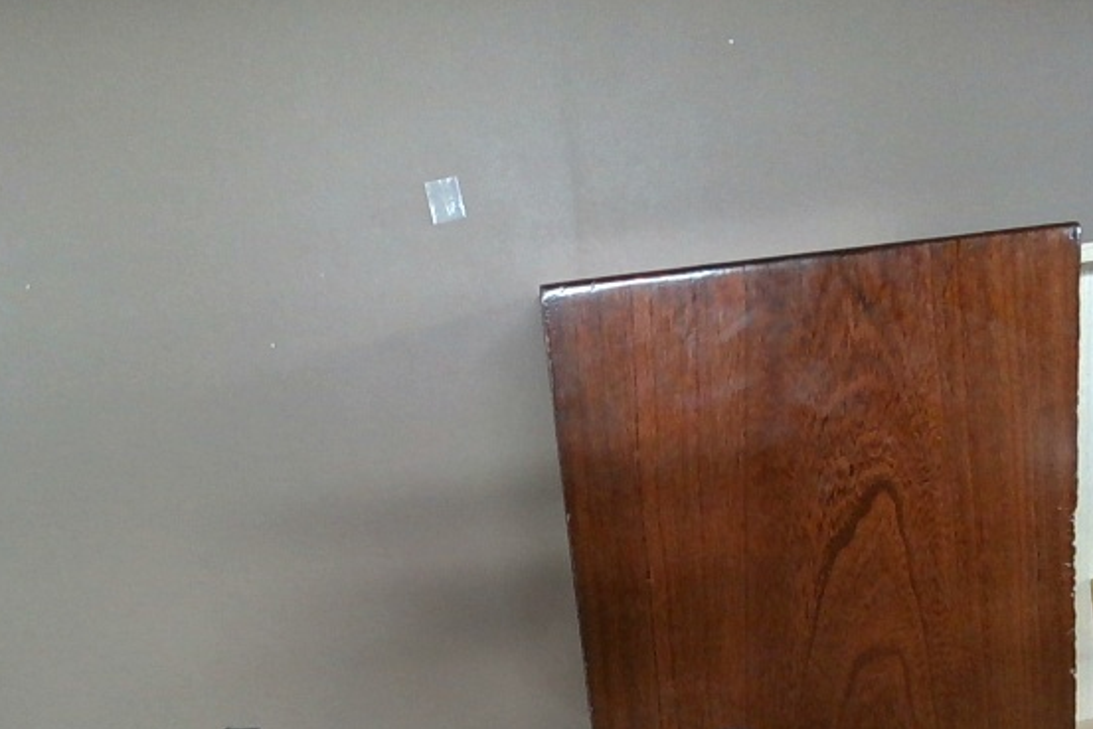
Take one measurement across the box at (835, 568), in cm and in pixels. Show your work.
Physical size ~ 25.4 cm
Edge pixels: (576, 599), (1073, 540)
Size in pixels = sqrt((1073 - 576)**2 + (599 - 540)**2) = 500 px
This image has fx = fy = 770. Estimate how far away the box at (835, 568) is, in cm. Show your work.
Distance from the camera = focal length * physical size / size in pixels = 770 * 25.4 / 500 = 39.1 cm
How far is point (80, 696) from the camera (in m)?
0.620
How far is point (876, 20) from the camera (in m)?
0.533
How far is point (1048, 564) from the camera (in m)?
0.387
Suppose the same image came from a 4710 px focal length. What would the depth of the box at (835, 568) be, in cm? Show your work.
Distance from the camera = focal length * physical size / size in pixels = 4710 * 25.4 / 500 = 239.3 cm
